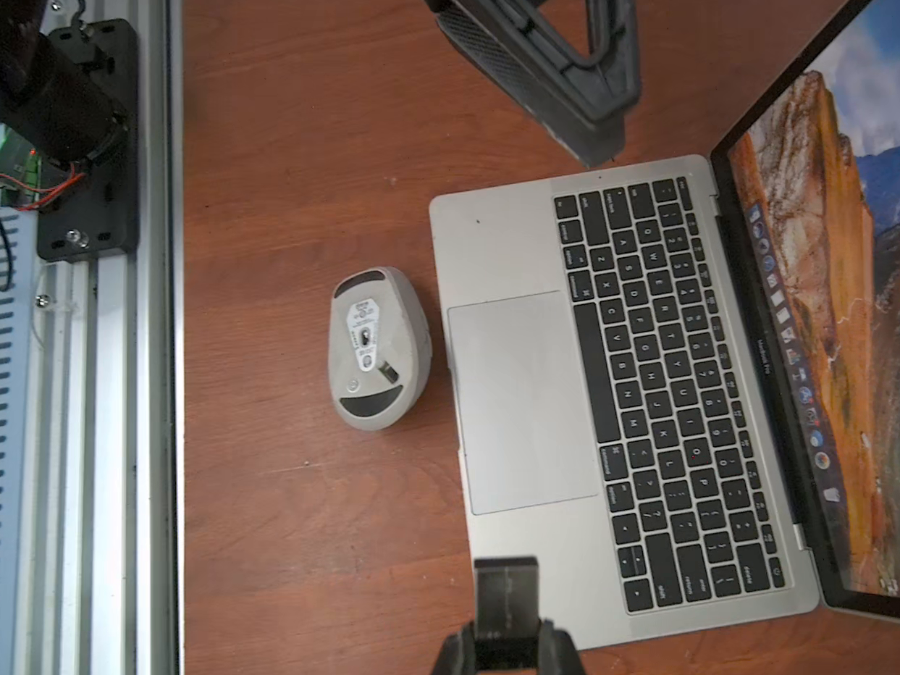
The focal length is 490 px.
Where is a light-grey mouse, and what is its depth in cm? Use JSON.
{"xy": [381, 337], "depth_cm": 30.8}
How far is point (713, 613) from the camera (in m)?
0.307
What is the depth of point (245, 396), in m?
0.347
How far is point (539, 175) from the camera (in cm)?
36.8
